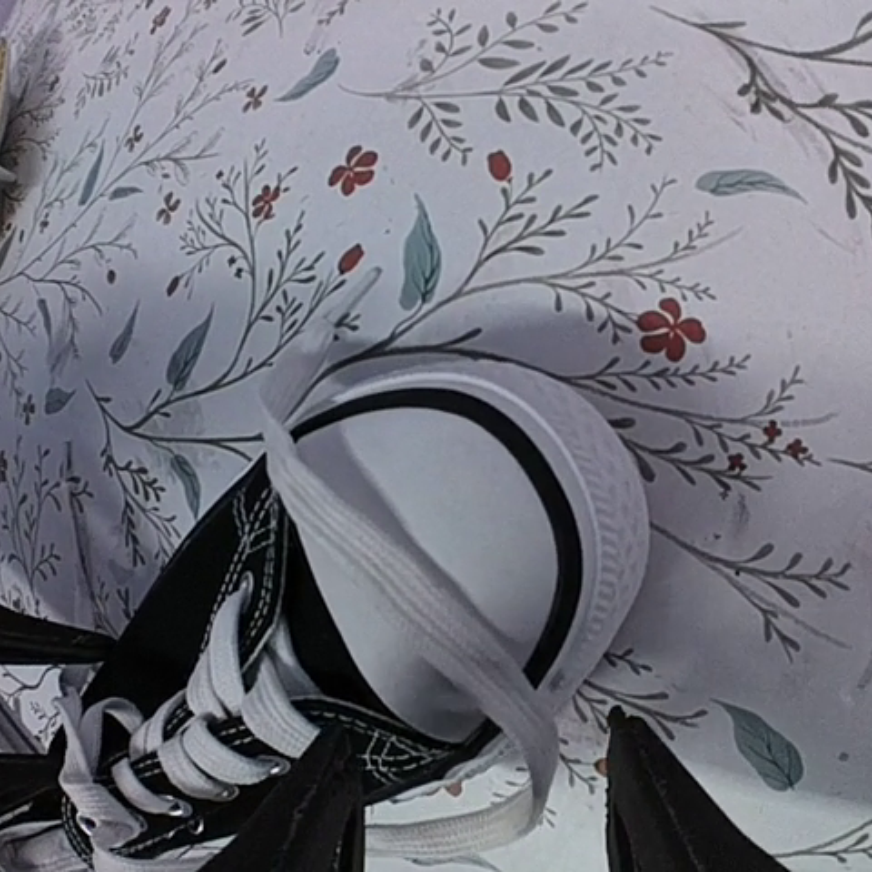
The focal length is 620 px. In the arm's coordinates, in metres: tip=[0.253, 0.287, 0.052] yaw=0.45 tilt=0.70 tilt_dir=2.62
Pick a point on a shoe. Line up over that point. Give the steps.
Shoe: at (413, 580)
Where the gripper would land: (498, 736)
Error right in the picture: about -0.011 m
Error up in the picture: about 0.028 m
Picture right, in the arm's axes = (cos(yaw), sin(yaw)) = (cos(0.45), sin(0.45)) = (0.900, 0.435)
Picture up, in the arm's axes = (-sin(yaw), cos(yaw)) = (-0.435, 0.900)
Move = error right * picture right + error up * picture up = -0.011 * (0.900, 0.435) + 0.028 * (-0.435, 0.900) = (-0.022, 0.020) m
New position = tip + move = (0.253, 0.287) + (-0.022, 0.020) = (0.231, 0.307) m
Distance to move = sqrt((-0.022)^2 + 0.020^2) = 0.030 m
Lined up to begin with (within 0.02 m)? 0.030 >= 0.02, so no
